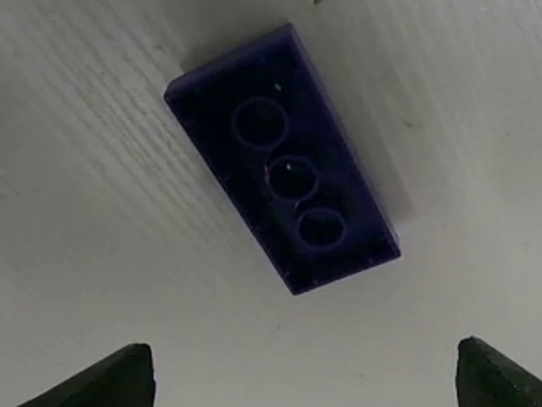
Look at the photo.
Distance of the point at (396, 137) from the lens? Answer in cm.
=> ~16.7 centimetres.
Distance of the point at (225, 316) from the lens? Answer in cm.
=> ~20.4 centimetres.
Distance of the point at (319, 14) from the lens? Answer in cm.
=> ~15.2 centimetres.
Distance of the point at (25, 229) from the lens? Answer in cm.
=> ~19.0 centimetres.
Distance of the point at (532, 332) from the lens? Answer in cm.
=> ~20.0 centimetres.
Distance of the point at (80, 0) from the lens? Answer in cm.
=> ~15.4 centimetres.
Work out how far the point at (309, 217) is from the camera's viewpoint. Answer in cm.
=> ~16.9 centimetres.
